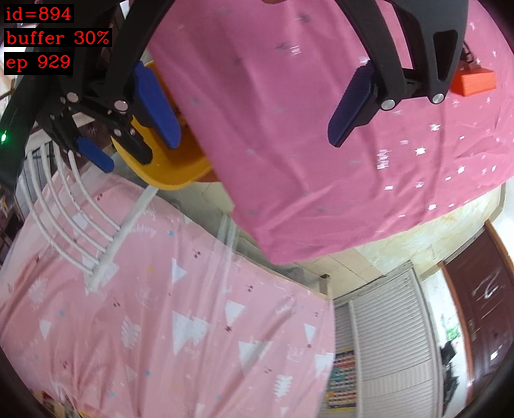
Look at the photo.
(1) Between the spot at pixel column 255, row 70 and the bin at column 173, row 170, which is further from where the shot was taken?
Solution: The bin at column 173, row 170.
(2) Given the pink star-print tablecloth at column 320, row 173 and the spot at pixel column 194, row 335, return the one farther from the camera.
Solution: The more distant is the spot at pixel column 194, row 335.
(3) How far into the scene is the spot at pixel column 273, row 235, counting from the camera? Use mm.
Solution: It's about 243 millimetres away.
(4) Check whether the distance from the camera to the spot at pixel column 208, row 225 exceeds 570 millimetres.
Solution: Yes
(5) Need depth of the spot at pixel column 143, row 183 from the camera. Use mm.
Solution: The spot at pixel column 143, row 183 sits about 1112 millimetres away.
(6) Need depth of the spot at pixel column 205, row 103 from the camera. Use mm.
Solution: 156 millimetres or so.
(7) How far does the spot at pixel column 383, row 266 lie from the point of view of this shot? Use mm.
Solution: 1479 millimetres.
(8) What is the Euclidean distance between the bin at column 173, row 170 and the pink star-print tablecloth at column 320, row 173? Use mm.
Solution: Around 308 millimetres, point to point.
